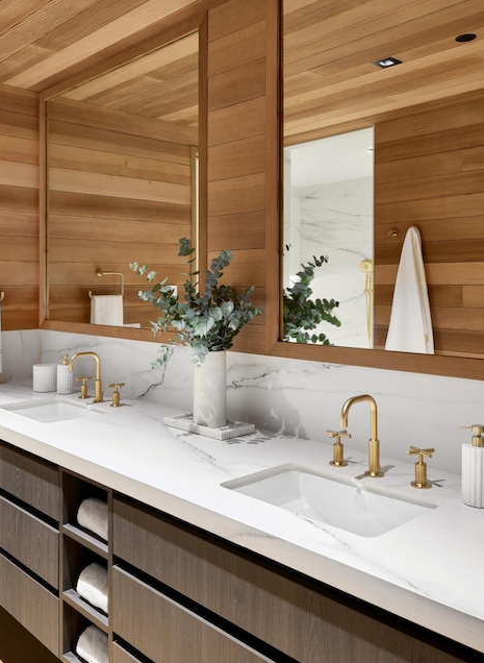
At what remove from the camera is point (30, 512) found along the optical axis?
77.7 inches

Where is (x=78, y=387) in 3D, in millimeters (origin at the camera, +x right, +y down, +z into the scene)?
(-698, 239, 2752)

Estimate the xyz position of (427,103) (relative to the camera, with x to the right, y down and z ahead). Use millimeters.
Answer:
(440, -539, 1579)

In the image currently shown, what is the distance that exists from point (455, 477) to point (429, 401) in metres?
0.19

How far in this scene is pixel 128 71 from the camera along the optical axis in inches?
99.9

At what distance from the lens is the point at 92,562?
1837mm

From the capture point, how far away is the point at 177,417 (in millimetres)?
2060

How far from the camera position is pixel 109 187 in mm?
2692

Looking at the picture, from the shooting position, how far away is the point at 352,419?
1.78 m

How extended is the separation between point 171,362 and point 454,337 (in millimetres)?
1120

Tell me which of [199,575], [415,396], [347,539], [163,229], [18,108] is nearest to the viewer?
[347,539]

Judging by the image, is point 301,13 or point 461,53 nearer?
point 461,53

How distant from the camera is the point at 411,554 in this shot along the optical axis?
1.06m

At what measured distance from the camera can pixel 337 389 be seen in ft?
5.91

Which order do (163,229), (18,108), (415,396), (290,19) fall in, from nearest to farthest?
1. (415,396)
2. (290,19)
3. (163,229)
4. (18,108)

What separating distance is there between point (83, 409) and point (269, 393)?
2.58 ft

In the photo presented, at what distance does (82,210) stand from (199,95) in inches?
33.8

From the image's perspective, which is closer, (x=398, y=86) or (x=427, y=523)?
(x=427, y=523)

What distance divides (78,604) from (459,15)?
1778 mm

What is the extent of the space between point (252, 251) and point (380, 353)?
1.82ft

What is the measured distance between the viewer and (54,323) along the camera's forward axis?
3016 millimetres

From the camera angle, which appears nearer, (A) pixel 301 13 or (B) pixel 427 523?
(B) pixel 427 523

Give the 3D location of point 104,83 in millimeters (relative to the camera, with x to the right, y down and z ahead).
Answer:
(-555, -996, 2662)
